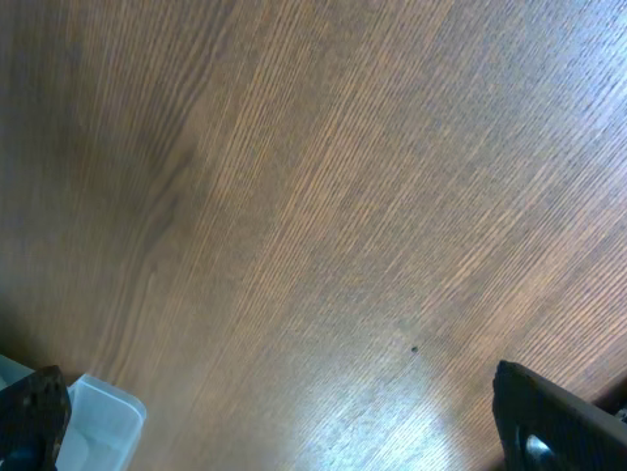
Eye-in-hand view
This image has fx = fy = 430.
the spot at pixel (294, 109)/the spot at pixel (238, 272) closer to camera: The spot at pixel (294, 109).
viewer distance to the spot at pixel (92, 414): 390mm.
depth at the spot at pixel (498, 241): 263mm.
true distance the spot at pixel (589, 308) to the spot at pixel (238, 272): 223mm.
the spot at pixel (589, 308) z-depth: 273mm.
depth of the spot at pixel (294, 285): 300mm.
